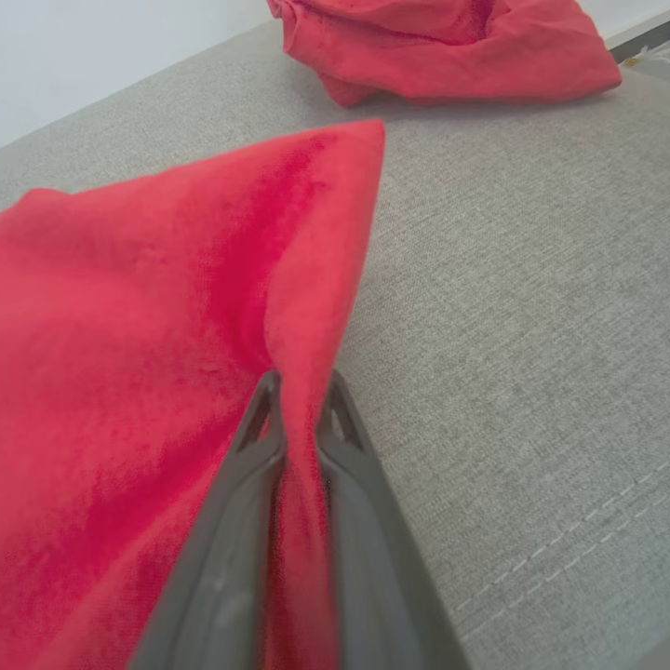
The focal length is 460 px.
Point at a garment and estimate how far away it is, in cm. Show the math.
Location: (430, 49)
Endpoints: (287, 53), (608, 53)
Size in pixels = 608 - 287 = 321 px
Physical size ≈ 14.9 cm
Depth = focal length · physical size / size in pixels = 460 · 14.9 / 321 = 21.4 cm
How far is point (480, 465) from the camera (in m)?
0.131
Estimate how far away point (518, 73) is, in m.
0.208
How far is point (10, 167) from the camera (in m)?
0.297
